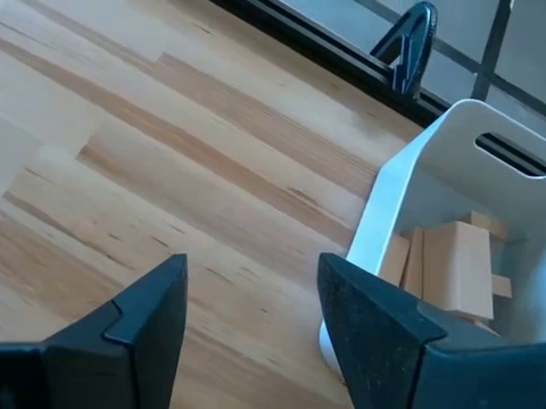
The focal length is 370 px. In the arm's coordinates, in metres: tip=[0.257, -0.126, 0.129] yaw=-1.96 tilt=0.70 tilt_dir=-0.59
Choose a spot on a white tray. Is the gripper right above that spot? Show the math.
White tray: pixel (443, 227)
Spot straight below the gripper: (201, 301)
Error right in the image ≈ 0.175 m
Error up in the image ≈ 0.053 m
Image right, in the arm's axes = (cos(yaw), sin(yaw)) = (cos(-1.96), sin(-1.96)) = (-0.379, -0.925)
Image up, in the arm's axes = (-sin(yaw), cos(yaw)) = (0.925, -0.379)
Move = error right × image right + error up × image up = 0.175 × (-0.379, -0.925) + 0.053 × (0.925, -0.379) = (-0.017, -0.182) m
New position = tip + move = (0.257, -0.126) + (-0.017, -0.182) = (0.240, -0.308) m
Length of the move = √((-0.017)² + (-0.182)²) = 0.183 m
Lined up (within 0.02 m)? 0.183 ≥ 0.02, so no
